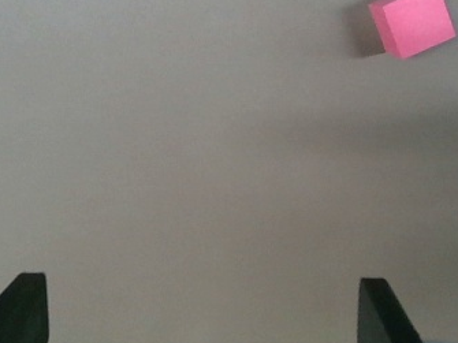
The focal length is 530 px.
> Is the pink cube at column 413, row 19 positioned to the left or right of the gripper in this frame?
right
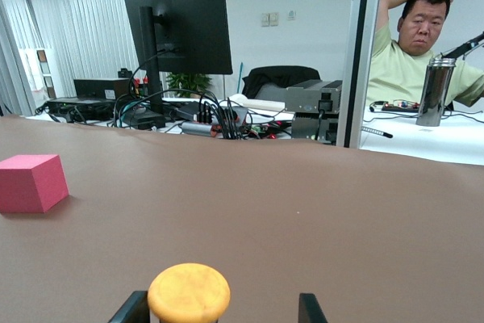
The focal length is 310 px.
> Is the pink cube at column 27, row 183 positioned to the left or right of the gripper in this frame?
left
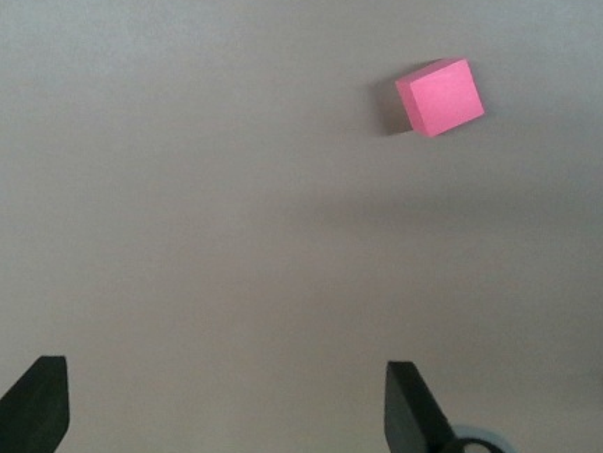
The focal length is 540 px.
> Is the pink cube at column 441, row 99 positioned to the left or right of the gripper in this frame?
right
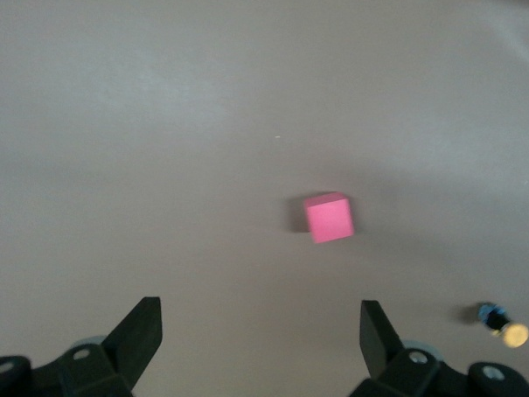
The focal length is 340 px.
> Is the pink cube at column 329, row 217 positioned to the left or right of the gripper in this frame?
right
